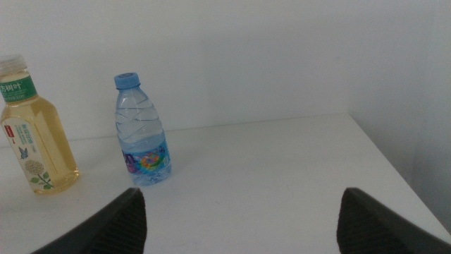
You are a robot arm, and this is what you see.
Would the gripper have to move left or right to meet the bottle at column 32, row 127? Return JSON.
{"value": "left"}
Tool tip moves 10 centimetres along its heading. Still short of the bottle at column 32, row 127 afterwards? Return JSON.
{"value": true}
